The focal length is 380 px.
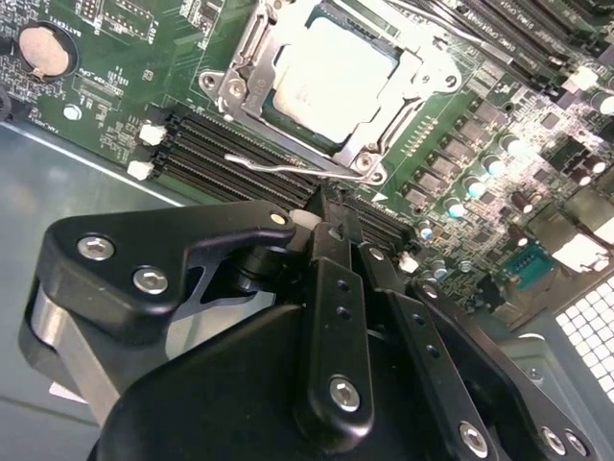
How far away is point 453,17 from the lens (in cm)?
15.5

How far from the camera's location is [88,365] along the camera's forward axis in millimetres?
65

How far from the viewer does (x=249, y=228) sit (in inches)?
3.94

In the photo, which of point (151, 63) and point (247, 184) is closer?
point (151, 63)

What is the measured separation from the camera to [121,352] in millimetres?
66

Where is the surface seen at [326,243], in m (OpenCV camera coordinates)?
(0.006, 0.004, 0.115)

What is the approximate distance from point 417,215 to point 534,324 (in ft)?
0.293

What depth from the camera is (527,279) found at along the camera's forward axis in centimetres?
22.3

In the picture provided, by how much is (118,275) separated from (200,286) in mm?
28

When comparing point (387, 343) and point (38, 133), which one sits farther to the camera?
point (38, 133)

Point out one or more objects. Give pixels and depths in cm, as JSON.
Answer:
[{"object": "cpu cover", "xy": [379, 119], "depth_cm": 17.5}, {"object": "thin lever", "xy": [289, 168], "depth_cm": 19.3}]

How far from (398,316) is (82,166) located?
0.171m

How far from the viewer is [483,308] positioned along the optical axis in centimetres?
23.7

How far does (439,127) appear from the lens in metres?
0.182

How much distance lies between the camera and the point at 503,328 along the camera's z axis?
22.3 centimetres

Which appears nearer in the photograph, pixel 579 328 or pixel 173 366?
pixel 173 366

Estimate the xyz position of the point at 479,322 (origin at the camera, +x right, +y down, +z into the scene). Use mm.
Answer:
(110, 59, 239)

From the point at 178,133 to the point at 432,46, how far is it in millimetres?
120
